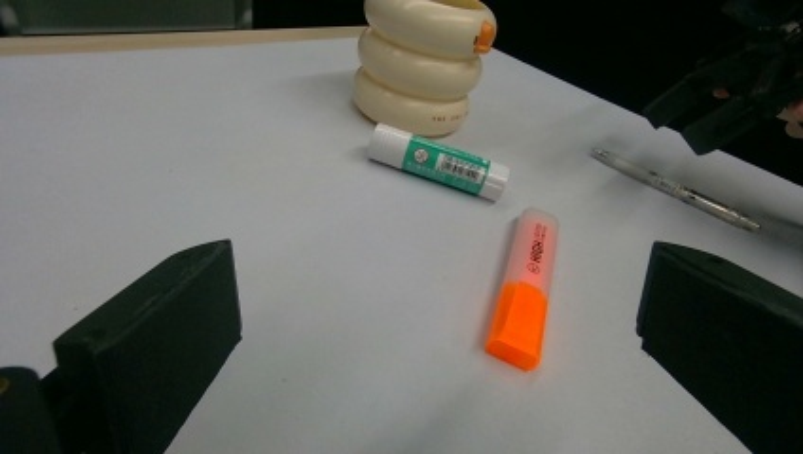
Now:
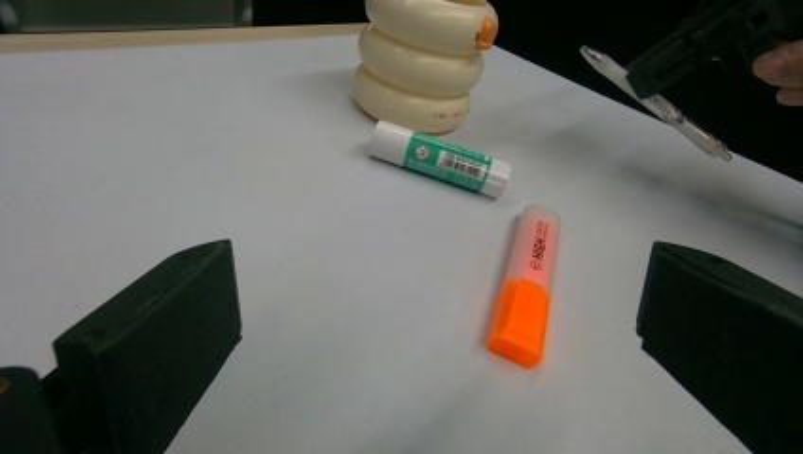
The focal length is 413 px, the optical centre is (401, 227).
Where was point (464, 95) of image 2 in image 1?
[463, 98]
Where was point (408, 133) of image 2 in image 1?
[406, 136]
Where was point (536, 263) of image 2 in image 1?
[534, 266]
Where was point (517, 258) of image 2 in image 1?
[515, 260]
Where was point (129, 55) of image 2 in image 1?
[129, 58]
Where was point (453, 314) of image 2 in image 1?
[451, 317]
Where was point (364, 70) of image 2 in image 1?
[363, 74]
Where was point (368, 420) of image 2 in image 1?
[366, 423]
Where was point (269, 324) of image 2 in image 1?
[268, 326]
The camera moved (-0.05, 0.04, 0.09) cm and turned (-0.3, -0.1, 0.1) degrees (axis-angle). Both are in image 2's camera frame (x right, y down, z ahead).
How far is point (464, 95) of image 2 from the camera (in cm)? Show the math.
Same point in image 1: (463, 98)
Lens distortion: small
Corrected for the turn = (463, 98) rotated by (0.3, 0.1, -0.1) degrees = (464, 95)
Disparity in x = 464 - 464 = 0 px, too small to triangulate
Depth by eye: about 33.6 cm
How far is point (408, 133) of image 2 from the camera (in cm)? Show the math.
Same point in image 1: (406, 136)
Lens distortion: small
Corrected for the turn = (406, 136) rotated by (0.3, 0.1, -0.1) degrees = (407, 134)
Disparity in x = 407 - 408 = -1 px, too small to triangulate
Depth by eye: about 28.4 cm
